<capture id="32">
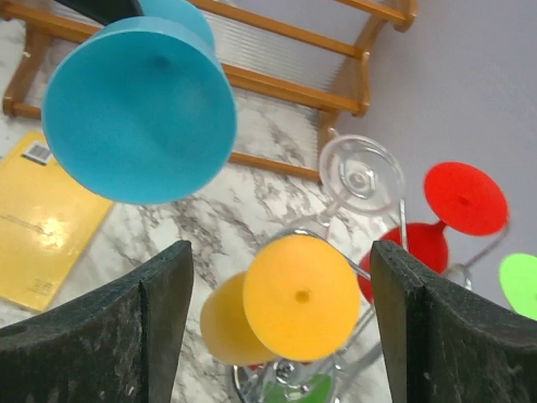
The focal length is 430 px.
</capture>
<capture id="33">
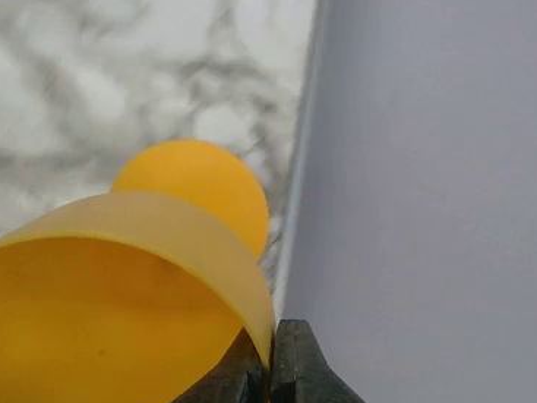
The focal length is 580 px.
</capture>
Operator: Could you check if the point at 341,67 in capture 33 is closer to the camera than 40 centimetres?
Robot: No.
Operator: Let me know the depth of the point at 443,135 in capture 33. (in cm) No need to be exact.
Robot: 43 centimetres.
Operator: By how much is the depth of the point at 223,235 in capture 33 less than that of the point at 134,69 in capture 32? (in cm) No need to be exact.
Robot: 5 centimetres.
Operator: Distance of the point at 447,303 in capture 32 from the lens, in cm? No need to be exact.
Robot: 9 centimetres.
